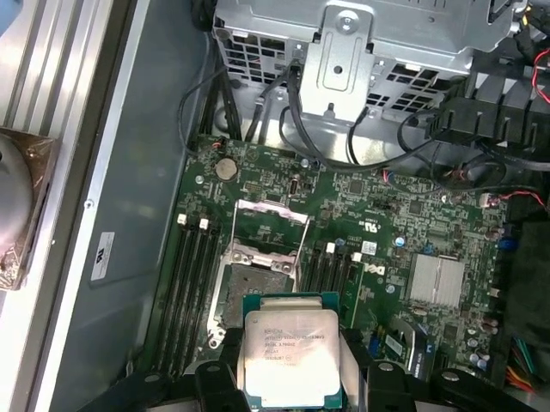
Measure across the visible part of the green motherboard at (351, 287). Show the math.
Real size ≈ 30.3 cm
Endpoints: (166, 250), (488, 315)
Size in the image = √((488 − 166)² + (315 − 250)²) = 328 px
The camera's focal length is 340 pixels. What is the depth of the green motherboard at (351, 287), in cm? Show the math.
Depth = focal length × real size / size in the image = 340 × 30.3 / 328 = 31.4 cm
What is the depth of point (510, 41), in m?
0.239
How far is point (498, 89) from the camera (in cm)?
24.6
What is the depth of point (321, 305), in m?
0.165
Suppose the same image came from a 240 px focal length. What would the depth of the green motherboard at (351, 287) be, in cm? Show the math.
Depth = focal length × real size / size in the image = 240 × 30.3 / 328 = 22.2 cm
